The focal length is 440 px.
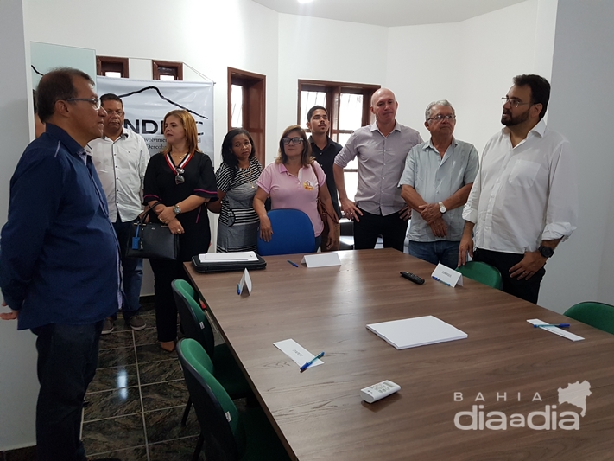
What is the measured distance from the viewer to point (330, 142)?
3762mm

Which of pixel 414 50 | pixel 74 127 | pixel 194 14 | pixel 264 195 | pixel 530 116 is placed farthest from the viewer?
pixel 414 50

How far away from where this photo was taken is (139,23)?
395cm

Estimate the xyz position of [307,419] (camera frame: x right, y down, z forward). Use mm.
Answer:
(2, 450, 1038)

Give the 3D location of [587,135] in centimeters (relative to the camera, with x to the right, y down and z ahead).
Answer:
(199, -67, 309)

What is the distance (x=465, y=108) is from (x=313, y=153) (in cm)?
298

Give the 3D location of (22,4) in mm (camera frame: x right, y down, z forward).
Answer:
(-1183, -938, 1814)

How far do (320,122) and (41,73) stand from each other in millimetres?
2171

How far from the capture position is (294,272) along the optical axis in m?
2.35

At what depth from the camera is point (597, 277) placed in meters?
3.31

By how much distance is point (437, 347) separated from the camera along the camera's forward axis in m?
1.45

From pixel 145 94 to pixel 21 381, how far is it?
8.71 ft

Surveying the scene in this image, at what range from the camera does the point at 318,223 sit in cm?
320

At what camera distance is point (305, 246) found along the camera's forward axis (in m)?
3.02

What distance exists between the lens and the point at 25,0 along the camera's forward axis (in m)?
1.87

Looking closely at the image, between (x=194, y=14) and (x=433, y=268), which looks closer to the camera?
(x=433, y=268)

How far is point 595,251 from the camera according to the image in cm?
328

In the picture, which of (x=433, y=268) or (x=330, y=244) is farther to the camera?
(x=330, y=244)

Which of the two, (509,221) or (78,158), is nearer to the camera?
(78,158)

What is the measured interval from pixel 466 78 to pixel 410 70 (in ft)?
2.38

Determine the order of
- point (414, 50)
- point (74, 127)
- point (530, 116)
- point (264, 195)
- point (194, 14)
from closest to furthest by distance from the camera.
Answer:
point (74, 127)
point (530, 116)
point (264, 195)
point (194, 14)
point (414, 50)

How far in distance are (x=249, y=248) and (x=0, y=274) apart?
1.78 meters

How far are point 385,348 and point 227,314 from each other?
634 millimetres
